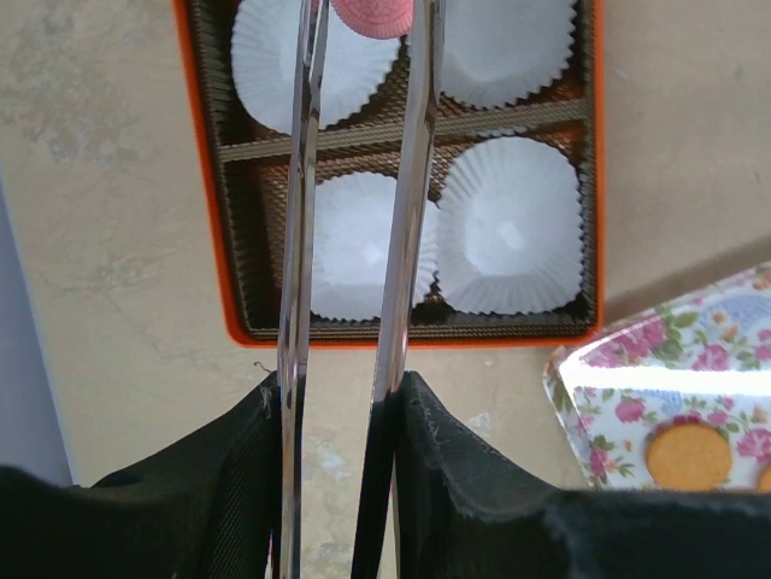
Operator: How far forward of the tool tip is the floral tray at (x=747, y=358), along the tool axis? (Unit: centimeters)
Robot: 7.8 cm
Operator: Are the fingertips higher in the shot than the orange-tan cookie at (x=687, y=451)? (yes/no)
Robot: Yes
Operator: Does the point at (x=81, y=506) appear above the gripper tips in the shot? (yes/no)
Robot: No
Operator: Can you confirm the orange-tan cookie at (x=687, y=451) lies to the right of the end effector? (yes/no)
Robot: Yes
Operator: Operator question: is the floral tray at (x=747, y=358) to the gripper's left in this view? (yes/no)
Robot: No
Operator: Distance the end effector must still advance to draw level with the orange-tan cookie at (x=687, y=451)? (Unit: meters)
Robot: 0.047 m
